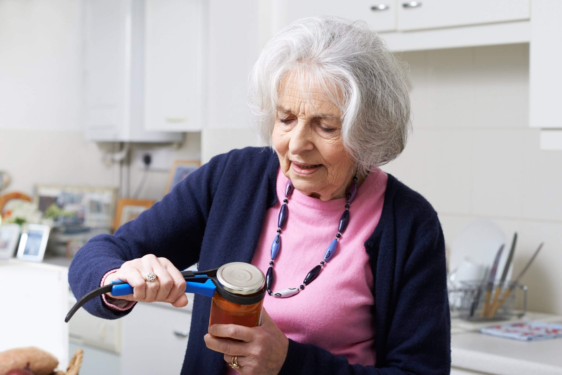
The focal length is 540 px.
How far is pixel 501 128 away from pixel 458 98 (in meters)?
0.20

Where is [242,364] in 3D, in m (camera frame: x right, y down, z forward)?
(-0.06, 0.27, 0.81)

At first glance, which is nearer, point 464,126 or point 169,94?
point 464,126

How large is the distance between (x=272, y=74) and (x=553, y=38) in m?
1.06

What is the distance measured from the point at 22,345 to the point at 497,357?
158cm

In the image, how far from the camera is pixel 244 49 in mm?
2297

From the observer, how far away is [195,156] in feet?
9.63

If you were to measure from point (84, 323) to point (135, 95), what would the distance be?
1.16m

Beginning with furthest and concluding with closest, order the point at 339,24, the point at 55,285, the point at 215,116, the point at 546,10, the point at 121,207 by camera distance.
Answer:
the point at 121,207
the point at 215,116
the point at 55,285
the point at 546,10
the point at 339,24

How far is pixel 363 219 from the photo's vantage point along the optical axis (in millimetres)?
1026

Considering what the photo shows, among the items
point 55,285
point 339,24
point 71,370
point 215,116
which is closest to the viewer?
point 339,24

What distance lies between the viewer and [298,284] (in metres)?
0.98

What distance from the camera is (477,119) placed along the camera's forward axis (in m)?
2.04

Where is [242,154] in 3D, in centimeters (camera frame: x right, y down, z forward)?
(-8, -7, 111)

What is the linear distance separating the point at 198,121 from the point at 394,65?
67.1 inches

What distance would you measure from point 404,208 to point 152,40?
2.03m

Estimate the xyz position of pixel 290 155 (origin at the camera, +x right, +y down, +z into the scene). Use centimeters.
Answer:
(2, -5, 94)

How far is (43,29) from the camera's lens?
9.74 ft

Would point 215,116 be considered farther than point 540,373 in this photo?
Yes

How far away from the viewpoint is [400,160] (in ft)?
7.22

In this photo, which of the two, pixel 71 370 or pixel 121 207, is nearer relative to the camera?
pixel 71 370

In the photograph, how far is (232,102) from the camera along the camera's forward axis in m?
2.35

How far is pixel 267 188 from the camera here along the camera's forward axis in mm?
1064
